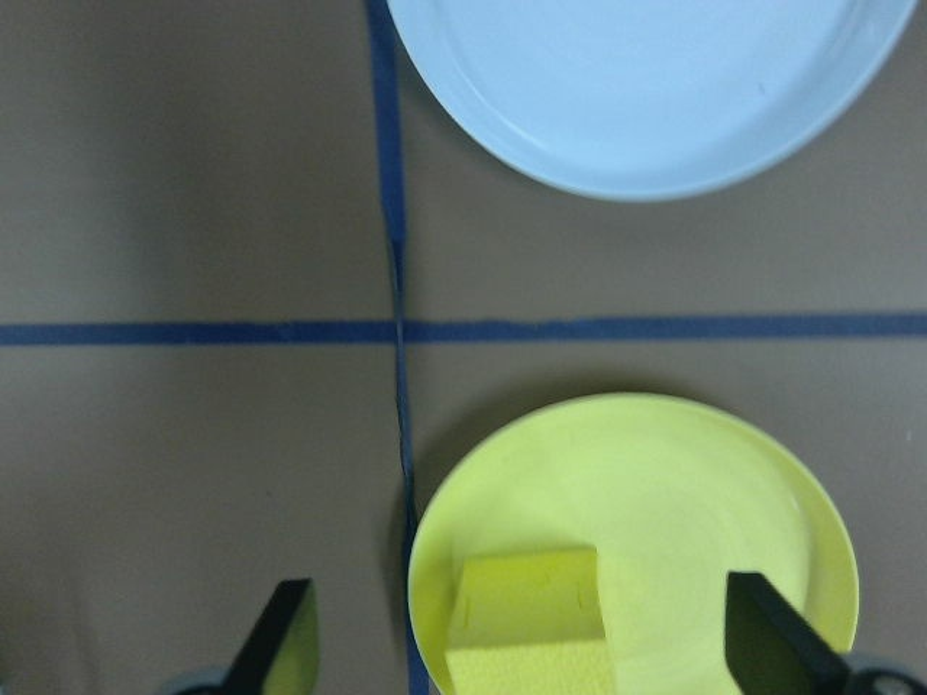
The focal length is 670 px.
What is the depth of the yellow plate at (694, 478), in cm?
28.9
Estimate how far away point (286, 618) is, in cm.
12.6
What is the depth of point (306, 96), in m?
0.276
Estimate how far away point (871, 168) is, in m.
0.262
